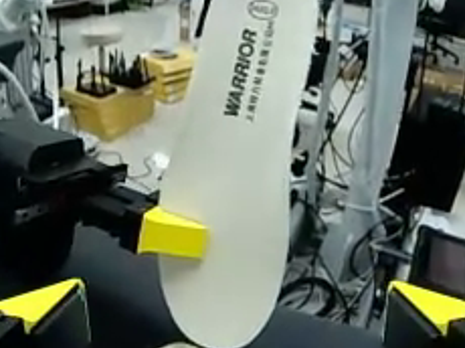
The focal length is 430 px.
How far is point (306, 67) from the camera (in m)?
0.238
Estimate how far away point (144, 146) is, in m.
2.306
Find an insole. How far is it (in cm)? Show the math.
Location: (235, 150)
Edge pixels: (171, 147), (290, 163)
Size in the image = √((290 - 171)² + (163 - 147)²) = 120 px
True size ≈ 7.2 cm
Depth = focal length · true size / size in the image = 430 · 7.2 / 120 = 25.8 cm
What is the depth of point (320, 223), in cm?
137.4
